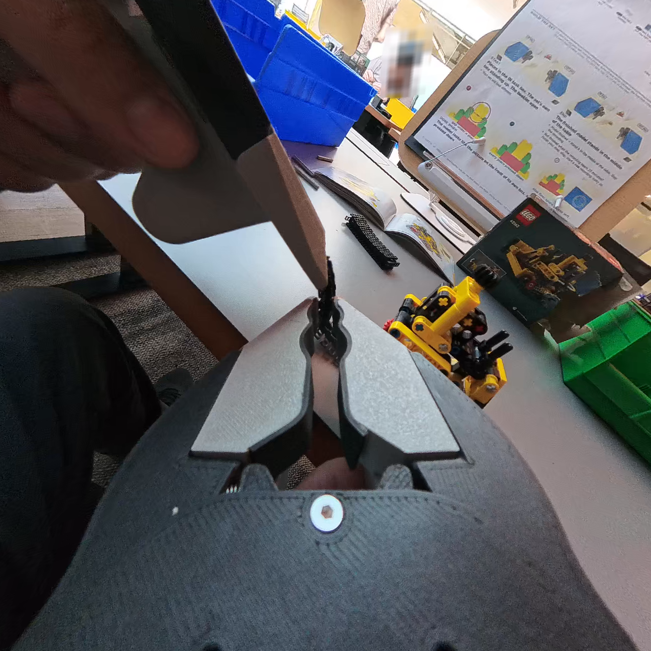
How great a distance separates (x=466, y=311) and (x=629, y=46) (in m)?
0.602

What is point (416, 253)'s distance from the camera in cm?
36.1

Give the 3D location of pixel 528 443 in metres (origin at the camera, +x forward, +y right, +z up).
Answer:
(0.211, 0.156, -0.091)

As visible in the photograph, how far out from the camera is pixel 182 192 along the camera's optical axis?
0.096 m

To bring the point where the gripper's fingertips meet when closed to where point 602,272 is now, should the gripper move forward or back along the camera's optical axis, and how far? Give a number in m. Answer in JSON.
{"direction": "forward", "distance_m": 0.179}

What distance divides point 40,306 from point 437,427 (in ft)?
1.162

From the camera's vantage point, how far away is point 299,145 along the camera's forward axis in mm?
394

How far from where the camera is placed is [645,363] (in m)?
0.478

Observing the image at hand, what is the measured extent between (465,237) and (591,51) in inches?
11.37

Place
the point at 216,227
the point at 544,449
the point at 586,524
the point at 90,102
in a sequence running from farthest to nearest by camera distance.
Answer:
the point at 544,449 > the point at 586,524 > the point at 216,227 > the point at 90,102

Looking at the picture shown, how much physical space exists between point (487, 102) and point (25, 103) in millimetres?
549

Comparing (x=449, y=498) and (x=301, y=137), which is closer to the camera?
(x=449, y=498)

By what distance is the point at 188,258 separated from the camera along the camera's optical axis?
15.1 cm

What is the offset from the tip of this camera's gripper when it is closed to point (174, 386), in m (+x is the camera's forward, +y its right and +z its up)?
(0.611, -0.422, -0.185)

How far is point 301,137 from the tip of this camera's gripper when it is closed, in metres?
0.357

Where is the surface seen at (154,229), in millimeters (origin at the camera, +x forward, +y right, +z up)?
(102, -64, 36)

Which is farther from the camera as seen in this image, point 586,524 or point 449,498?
point 586,524

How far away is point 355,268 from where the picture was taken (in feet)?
0.807

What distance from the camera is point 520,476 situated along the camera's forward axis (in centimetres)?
6.0

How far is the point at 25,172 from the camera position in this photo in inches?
3.90

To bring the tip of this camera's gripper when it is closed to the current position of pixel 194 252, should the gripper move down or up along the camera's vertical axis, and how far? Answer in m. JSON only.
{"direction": "up", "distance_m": 0.028}

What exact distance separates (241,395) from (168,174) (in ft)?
0.258

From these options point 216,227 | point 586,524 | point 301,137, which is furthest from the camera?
point 301,137

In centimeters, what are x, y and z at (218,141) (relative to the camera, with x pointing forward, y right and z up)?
(8.8, -3.4, 5.9)

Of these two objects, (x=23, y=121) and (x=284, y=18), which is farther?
(x=284, y=18)

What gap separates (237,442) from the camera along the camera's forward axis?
6.6 cm

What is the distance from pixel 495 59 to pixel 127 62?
0.564 metres
